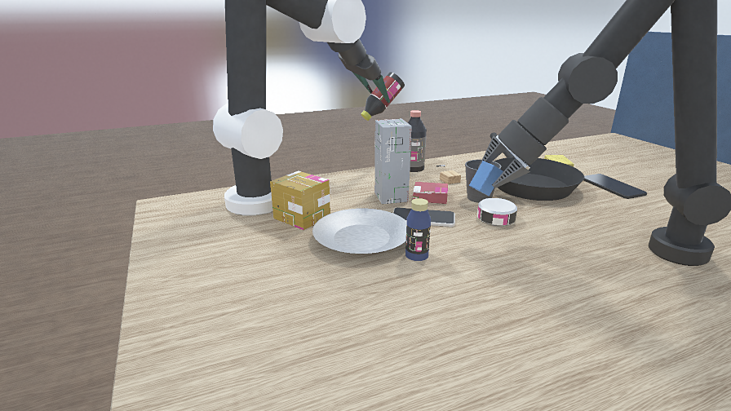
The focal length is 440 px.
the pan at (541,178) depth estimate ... 1233 mm.
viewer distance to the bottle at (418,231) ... 811 mm.
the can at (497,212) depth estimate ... 956 mm.
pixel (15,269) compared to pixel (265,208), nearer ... Pixel (265,208).
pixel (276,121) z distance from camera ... 987 mm.
